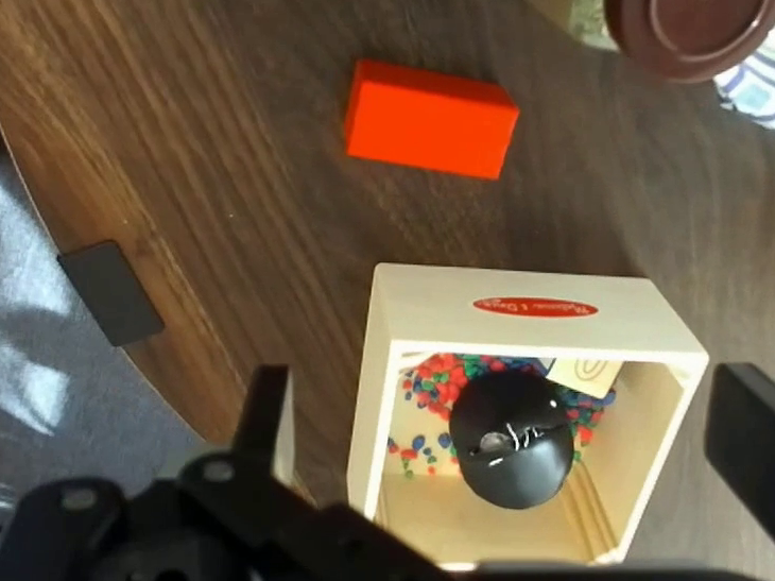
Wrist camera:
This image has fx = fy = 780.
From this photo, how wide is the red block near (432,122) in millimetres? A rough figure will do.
37
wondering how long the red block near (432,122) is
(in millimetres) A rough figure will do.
62
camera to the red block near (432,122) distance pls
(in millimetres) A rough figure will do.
284
